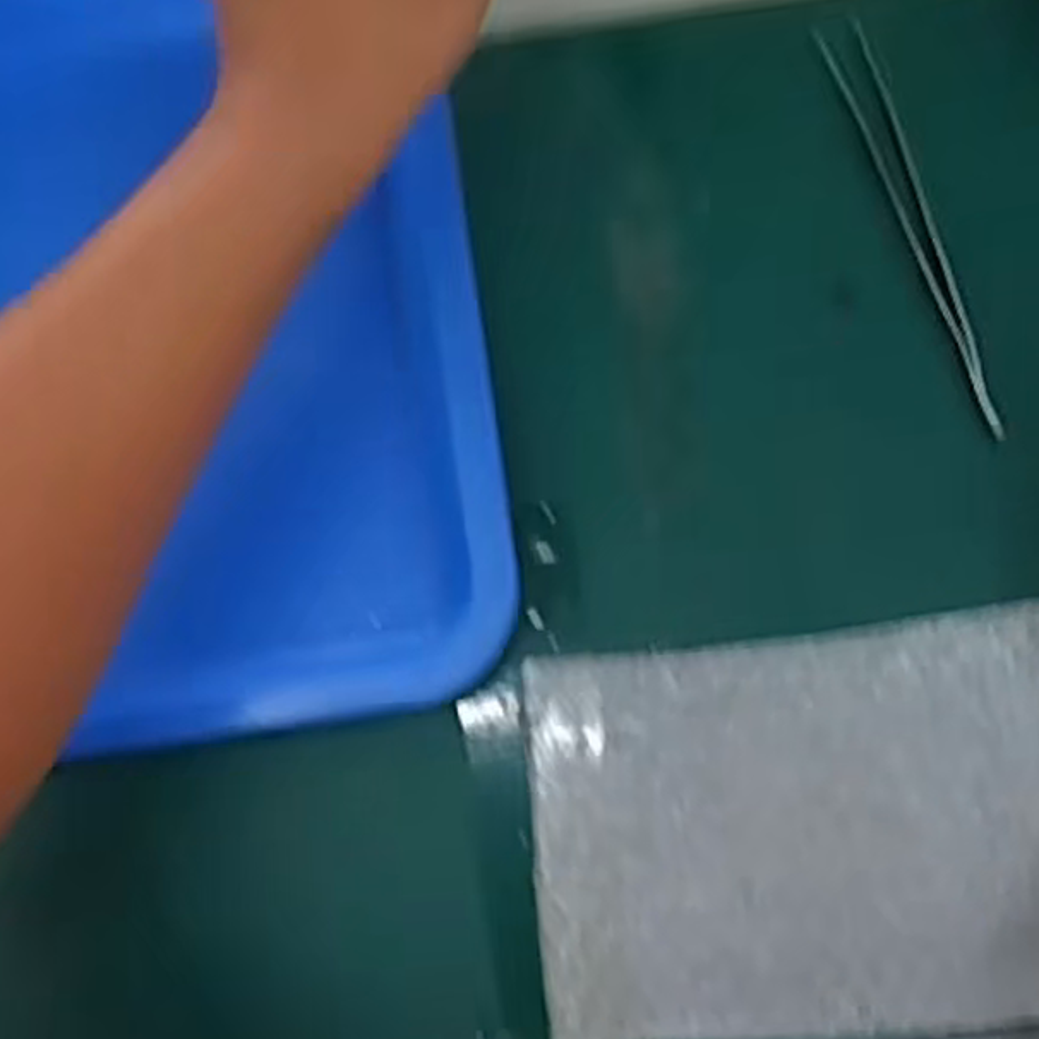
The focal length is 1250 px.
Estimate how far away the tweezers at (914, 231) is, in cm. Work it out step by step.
Opposite edges: (825, 27), (1005, 437)
True size across the line of sight: about 14.4 cm
Apparent size = sqrt((1005 - 825)^2 + (437 - 27)^2) = 448 px
Depth = focal length * true size / apparent size = 1250 * 14.4 / 448 = 40.2 cm
